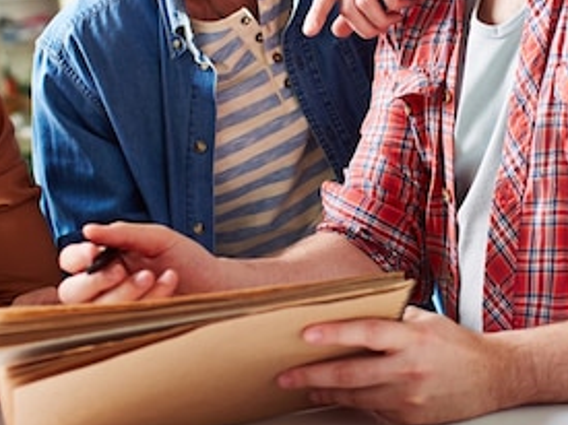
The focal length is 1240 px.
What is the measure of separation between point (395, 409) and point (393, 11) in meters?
0.68

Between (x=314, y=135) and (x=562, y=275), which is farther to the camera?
(x=314, y=135)

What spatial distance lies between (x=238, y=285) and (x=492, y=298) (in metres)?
0.31

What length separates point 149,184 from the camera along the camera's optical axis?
1.89 meters

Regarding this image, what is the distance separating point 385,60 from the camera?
1667 mm

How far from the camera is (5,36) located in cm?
663

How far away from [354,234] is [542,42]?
1.17ft

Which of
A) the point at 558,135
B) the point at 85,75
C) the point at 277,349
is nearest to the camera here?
the point at 277,349

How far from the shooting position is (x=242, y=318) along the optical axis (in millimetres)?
1027

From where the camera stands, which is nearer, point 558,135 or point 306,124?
point 558,135

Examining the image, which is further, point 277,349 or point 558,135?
point 558,135

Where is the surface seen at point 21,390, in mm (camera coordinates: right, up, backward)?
(-210, -144, -1022)

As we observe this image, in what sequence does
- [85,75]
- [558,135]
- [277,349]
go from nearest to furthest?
[277,349]
[558,135]
[85,75]

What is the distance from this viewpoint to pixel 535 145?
1.43 metres

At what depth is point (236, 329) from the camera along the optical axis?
1.04 meters

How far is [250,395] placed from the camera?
1146 mm

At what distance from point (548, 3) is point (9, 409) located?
0.77 meters

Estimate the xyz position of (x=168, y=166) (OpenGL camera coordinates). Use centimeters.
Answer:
(-17, 7, -190)

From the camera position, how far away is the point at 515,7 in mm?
1534

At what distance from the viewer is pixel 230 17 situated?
1909mm

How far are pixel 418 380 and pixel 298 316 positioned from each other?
0.13 metres

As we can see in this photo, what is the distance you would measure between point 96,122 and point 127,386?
90 cm

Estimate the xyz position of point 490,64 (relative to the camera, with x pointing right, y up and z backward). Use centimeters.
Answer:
(26, 19, -154)
